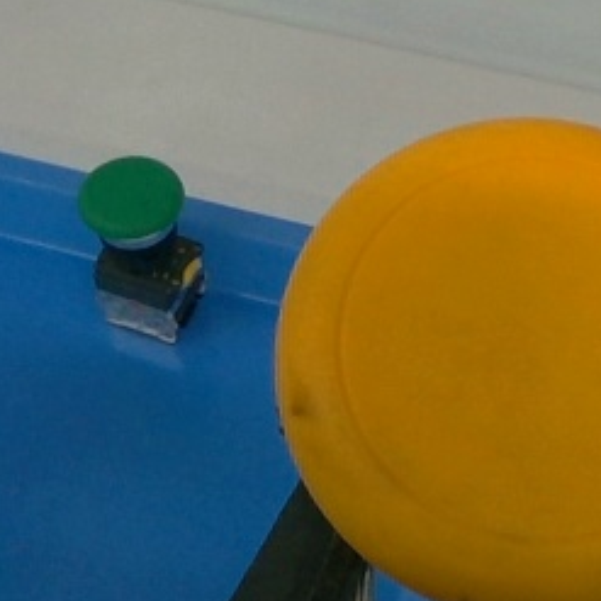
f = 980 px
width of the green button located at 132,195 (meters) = 0.034
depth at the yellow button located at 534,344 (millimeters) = 69
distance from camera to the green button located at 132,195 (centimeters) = 34.7
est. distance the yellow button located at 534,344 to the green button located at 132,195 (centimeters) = 29.8
